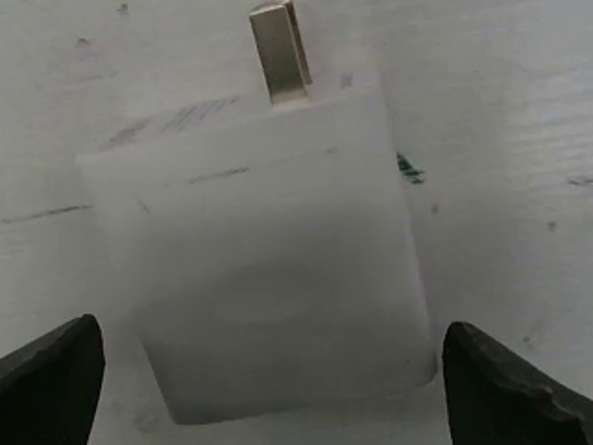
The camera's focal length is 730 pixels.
Could you estimate how far point [412, 362] is from the camera? Answer: That's 0.131 metres.
Tell me how far into the scene point [586, 272] sits, measured from the camera. Answer: 0.154 metres or so.
what depth is point [246, 37] at Answer: Roughly 0.143 metres.
From where this photo was taken, how far away is point [573, 335]? Answer: Roughly 0.159 metres.
does the camera sit more than 0.2 metres from point [248, 12] Answer: no
Tell me how far into the scene point [32, 74] sits, measured from the camera. Answer: It's 0.149 metres away.
In this picture, how far from the camera is point [431, 10]? Answer: Looks like 0.139 metres.
